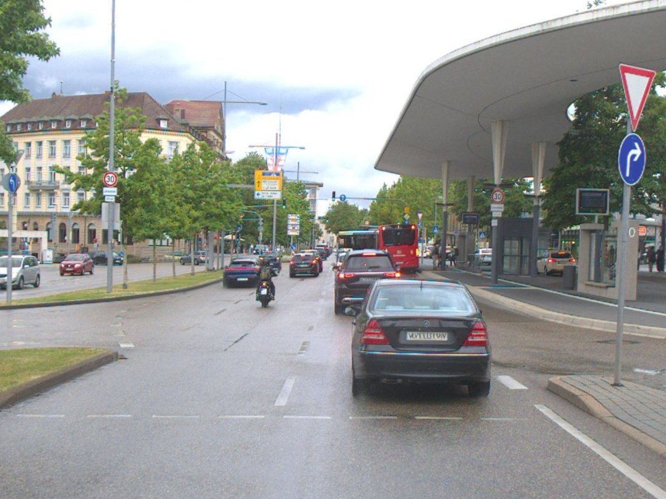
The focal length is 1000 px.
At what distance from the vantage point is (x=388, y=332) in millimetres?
11104

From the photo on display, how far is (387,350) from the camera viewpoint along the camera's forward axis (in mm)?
11077

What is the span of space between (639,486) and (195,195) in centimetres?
5593

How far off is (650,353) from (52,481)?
41.1ft

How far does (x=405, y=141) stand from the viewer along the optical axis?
6132 cm

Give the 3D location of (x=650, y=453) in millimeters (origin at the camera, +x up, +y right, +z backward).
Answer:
(-1607, 2625, -8233)

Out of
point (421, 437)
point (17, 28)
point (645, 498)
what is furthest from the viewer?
point (17, 28)

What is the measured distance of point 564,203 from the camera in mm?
41386

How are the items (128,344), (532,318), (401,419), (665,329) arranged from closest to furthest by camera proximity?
(401,419) → (128,344) → (665,329) → (532,318)

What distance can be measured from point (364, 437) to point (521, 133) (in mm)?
44450

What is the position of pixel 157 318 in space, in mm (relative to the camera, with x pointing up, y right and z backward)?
(-1747, -4657, -26432)

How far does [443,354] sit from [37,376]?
5308 mm

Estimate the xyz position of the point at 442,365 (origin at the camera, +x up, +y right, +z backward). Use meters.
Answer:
(-1.23, 1.21, -11.05)

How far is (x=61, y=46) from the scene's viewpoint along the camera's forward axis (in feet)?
48.4

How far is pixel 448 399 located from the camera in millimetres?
11493

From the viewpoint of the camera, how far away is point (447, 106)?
44057mm

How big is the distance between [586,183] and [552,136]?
13.7 meters

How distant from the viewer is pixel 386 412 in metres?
10.6

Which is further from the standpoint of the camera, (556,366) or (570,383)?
(556,366)

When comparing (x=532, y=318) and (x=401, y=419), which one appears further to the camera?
(x=532, y=318)

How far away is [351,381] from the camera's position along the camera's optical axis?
1319 cm

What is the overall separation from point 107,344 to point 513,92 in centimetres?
2386

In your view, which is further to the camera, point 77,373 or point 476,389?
point 77,373
